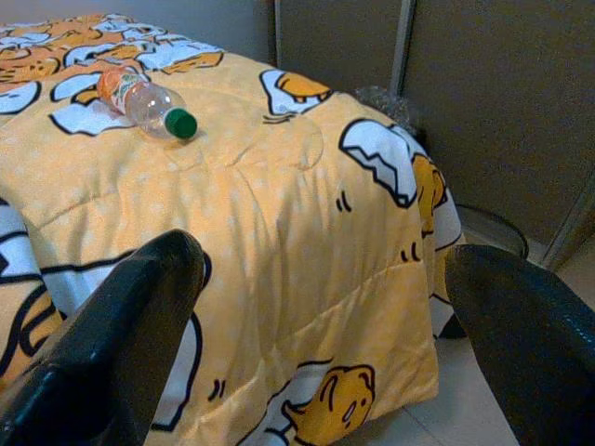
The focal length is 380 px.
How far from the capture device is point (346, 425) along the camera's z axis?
1.683 feet

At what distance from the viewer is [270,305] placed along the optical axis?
0.36m

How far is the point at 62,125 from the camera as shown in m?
0.42

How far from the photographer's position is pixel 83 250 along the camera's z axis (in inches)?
11.56

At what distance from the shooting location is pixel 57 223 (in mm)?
302

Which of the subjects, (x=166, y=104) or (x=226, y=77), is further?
(x=226, y=77)

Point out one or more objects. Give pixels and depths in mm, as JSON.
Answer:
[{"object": "bottle", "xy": [147, 101], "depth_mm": 421}]

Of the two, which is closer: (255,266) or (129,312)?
(129,312)

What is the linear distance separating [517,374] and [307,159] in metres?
0.34

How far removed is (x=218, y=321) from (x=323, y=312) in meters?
0.14

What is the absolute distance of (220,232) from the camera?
33.2 centimetres

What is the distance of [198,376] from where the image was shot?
0.32 m

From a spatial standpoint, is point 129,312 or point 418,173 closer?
point 129,312

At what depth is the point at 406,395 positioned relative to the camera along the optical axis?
53.7cm

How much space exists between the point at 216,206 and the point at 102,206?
95 millimetres

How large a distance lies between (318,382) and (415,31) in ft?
3.32

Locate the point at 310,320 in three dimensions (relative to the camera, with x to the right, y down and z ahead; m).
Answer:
(0.017, 0.108, 0.408)

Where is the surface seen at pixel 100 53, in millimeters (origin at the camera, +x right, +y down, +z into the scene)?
(-367, -315, 709)
